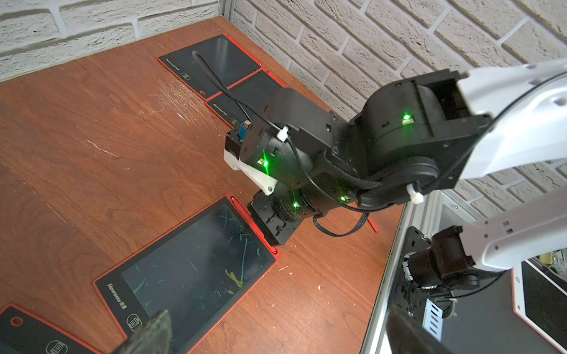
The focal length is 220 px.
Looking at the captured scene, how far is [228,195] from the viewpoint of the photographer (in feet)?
1.272

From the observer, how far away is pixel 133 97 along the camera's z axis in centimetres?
41.9

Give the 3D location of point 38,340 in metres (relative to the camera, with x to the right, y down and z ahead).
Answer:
(-0.268, 0.167, 0.227)

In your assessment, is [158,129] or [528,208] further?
[158,129]

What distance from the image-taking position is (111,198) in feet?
1.058

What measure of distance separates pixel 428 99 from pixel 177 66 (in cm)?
50.2

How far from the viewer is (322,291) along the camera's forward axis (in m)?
0.365

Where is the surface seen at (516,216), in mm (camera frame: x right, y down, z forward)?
(310, 50, 293)

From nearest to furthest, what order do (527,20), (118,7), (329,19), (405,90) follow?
1. (405,90)
2. (527,20)
3. (118,7)
4. (329,19)

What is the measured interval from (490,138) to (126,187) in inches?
16.85

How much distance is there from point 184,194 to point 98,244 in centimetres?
12.5

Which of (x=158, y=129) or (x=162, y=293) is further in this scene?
(x=158, y=129)

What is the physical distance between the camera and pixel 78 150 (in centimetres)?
34.0

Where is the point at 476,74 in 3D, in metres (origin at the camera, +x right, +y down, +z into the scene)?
(0.144, -0.071, 0.170)

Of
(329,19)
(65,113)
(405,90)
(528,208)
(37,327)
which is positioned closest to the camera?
(405,90)

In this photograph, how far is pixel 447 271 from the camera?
0.360 metres

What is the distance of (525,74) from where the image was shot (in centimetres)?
15.8

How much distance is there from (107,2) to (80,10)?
1.95 inches

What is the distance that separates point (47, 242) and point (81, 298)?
0.083m

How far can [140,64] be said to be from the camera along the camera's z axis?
0.464 meters

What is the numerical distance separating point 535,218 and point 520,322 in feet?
1.300

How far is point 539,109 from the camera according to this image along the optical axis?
5.88 inches

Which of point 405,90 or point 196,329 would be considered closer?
point 405,90
